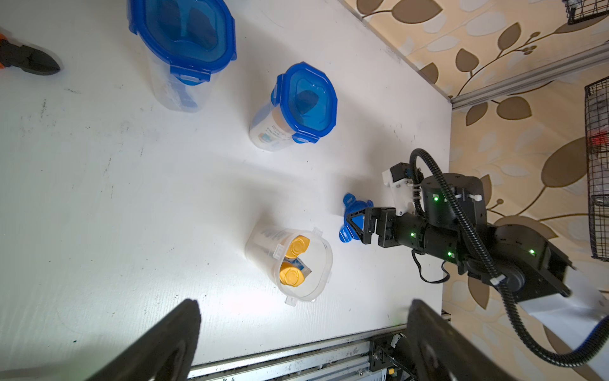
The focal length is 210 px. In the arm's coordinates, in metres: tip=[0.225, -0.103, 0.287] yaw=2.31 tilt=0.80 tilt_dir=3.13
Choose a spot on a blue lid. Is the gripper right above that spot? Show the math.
Blue lid: pixel (187, 29)
Spot straight below the gripper: (199, 240)
Offset right in the image ≈ -0.037 m
Offset up in the image ≈ 0.218 m
Image right, in the arm's axes = (cos(yaw), sin(yaw)) = (cos(2.31), sin(2.31)) = (-0.674, 0.739)
Image up, in the arm's axes = (-sin(yaw), cos(yaw)) = (-0.739, -0.674)
Move = offset right × image right + offset up × image up = -0.037 × (-0.674, 0.739) + 0.218 × (-0.739, -0.674) = (-0.136, -0.174) m
New position = tip + move = (0.225, -0.103) + (-0.136, -0.174) = (0.089, -0.277) m
Length of the move = √((-0.136)² + (-0.174)²) = 0.221 m
Lined up (within 0.02 m)? 0.221 ≥ 0.02, so no
